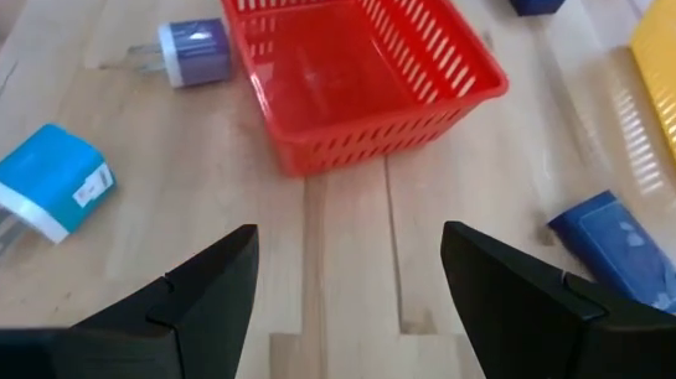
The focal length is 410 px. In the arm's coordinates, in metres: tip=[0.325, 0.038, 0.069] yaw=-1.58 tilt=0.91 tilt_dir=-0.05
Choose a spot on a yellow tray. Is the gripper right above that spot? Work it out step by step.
Yellow tray: at (675, 43)
Spot straight below the gripper: (333, 315)
Gap right in the picture ≈ 0.214 m
Gap up in the picture ≈ 0.163 m
Picture right, in the arm's axes = (cos(yaw), sin(yaw)) = (cos(-1.58), sin(-1.58)) = (-0.009, -1.000)
Picture up, in the arm's axes = (-sin(yaw), cos(yaw)) = (1.000, -0.009)
Move = gap right × picture right + gap up × picture up = 0.214 × (-0.009, -1.000) + 0.163 × (1.000, -0.009) = (0.161, -0.215) m
Target = tip + move = (0.325, 0.038) + (0.161, -0.215) = (0.486, -0.177) m
Length of the move = √(0.161² + (-0.215)²) = 0.269 m
Lined up (within 0.02 m)? 0.269 ≥ 0.02, so no
